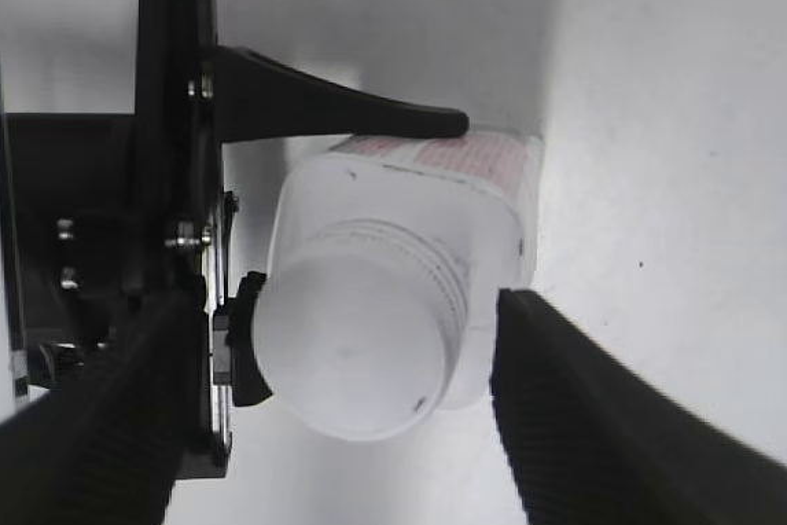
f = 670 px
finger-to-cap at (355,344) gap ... 0.3 centimeters
